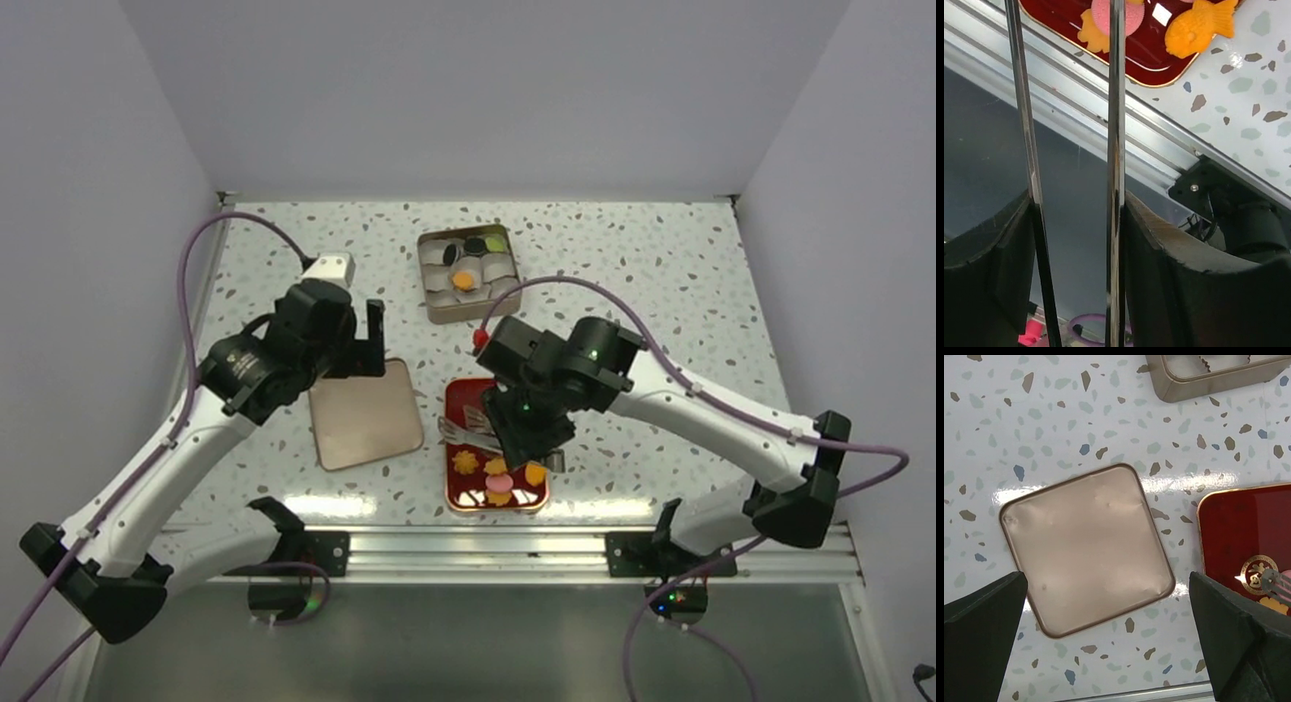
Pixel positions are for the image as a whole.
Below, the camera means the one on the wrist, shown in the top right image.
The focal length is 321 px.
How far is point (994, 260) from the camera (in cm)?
7.2
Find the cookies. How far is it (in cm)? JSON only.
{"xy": [1133, 15], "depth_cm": 26.1}
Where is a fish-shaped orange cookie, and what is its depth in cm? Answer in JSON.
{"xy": [1200, 25], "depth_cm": 25.1}
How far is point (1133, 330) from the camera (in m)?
0.103
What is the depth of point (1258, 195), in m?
0.367
